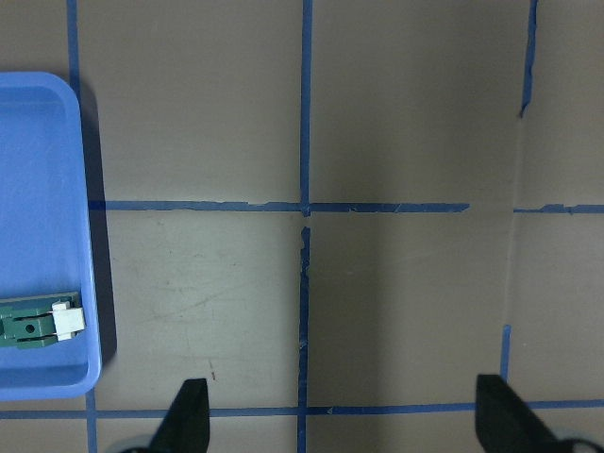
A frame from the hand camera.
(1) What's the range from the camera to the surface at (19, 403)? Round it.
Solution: approximately 49 cm
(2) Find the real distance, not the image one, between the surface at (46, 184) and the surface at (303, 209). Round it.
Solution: approximately 27 cm
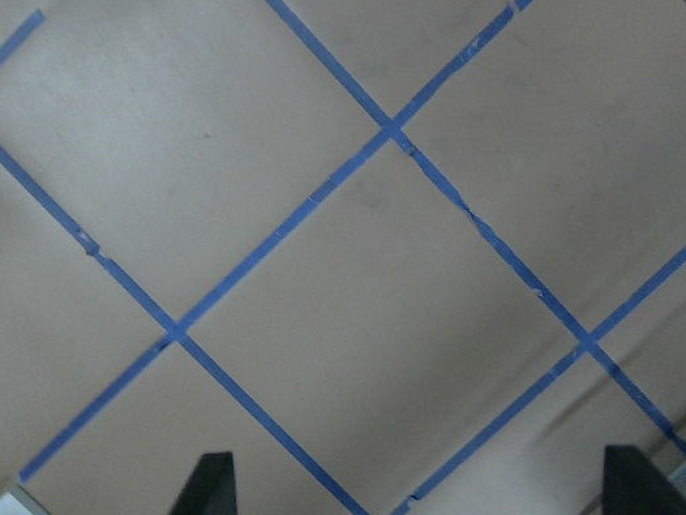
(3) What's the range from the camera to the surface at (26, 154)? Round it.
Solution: approximately 49 cm
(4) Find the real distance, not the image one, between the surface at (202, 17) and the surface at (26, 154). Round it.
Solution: approximately 18 cm
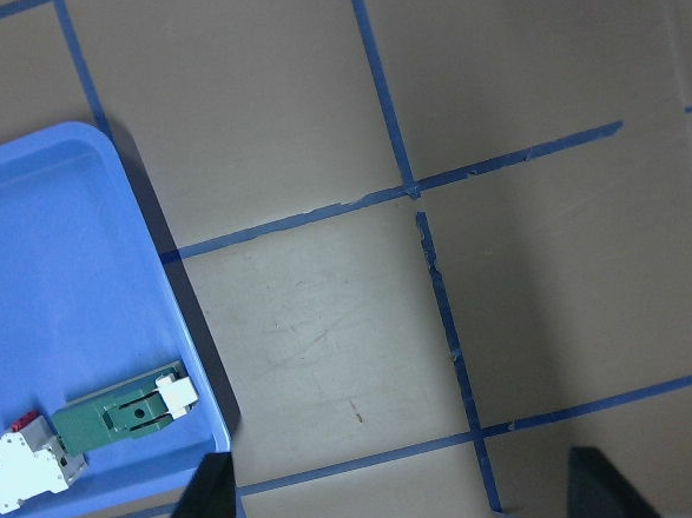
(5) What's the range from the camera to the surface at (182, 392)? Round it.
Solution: approximately 47 cm
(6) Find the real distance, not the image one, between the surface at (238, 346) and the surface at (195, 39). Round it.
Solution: approximately 27 cm
